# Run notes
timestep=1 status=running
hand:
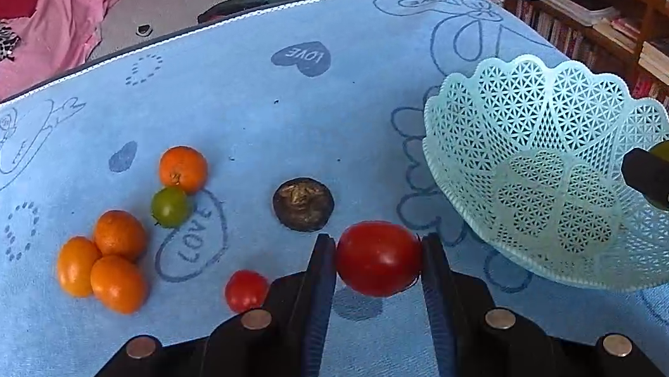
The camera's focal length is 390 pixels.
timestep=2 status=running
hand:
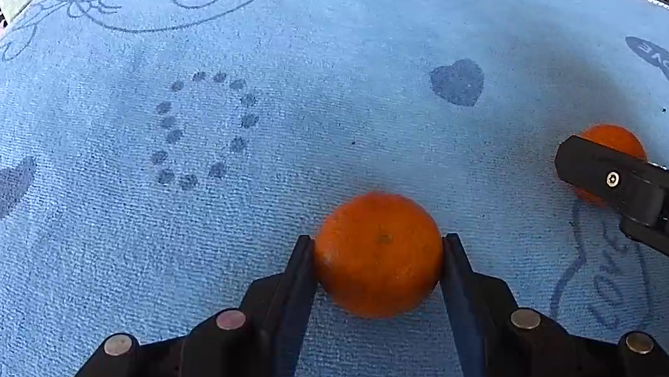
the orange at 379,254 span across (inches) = 1.5
